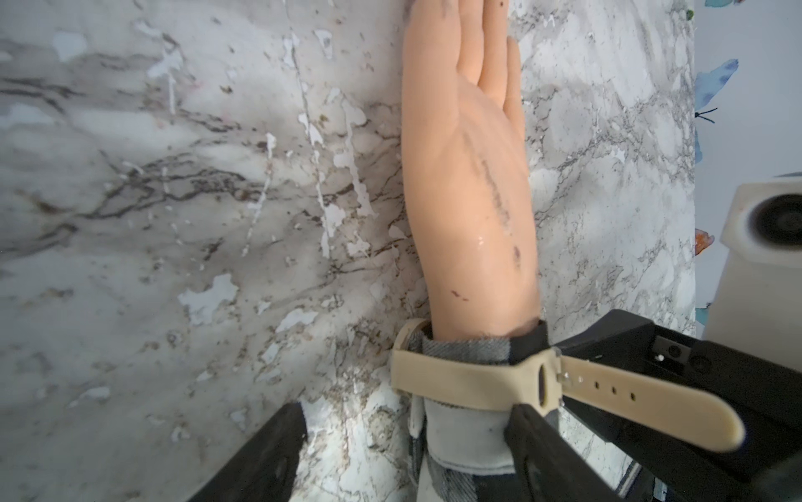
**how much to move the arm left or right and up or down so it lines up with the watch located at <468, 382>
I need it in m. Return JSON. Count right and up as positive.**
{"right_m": 0.022, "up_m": 0.009}

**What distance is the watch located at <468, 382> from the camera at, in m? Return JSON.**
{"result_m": 0.096}

